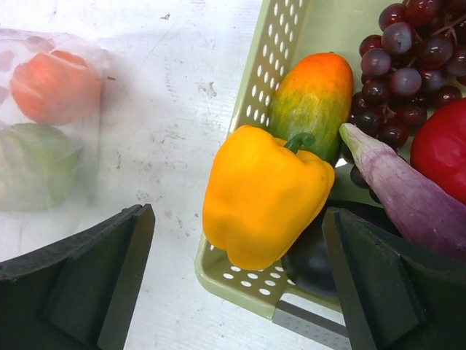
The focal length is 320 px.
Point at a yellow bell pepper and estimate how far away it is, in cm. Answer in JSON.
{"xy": [270, 181], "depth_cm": 16.9}
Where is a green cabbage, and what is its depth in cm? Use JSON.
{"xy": [24, 163], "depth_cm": 28.9}
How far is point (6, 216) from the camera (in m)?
0.312
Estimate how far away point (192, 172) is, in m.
0.324
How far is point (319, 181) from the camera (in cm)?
17.1
